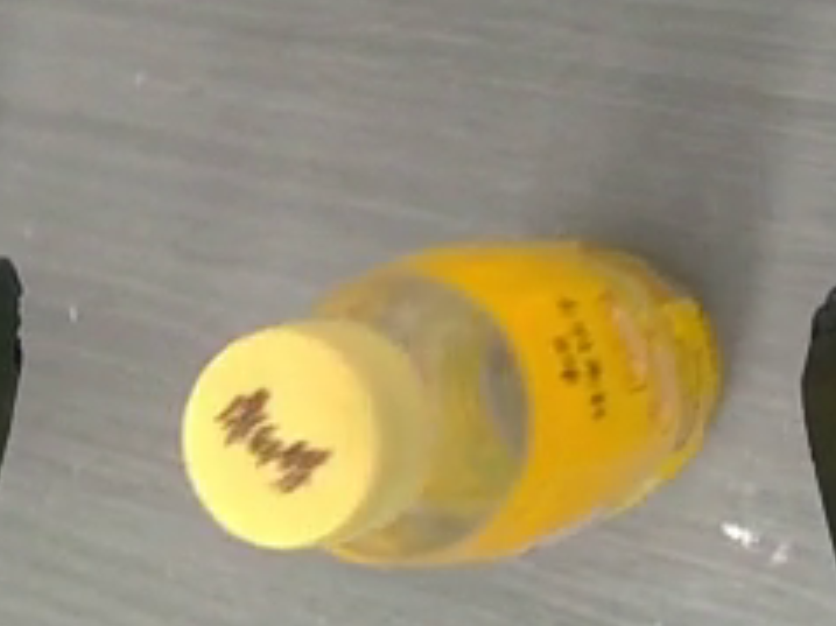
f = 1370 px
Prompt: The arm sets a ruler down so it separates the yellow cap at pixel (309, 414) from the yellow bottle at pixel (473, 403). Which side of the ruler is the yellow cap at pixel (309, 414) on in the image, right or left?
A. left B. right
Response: A

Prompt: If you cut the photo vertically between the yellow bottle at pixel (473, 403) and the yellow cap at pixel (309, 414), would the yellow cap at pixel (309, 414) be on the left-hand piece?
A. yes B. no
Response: A

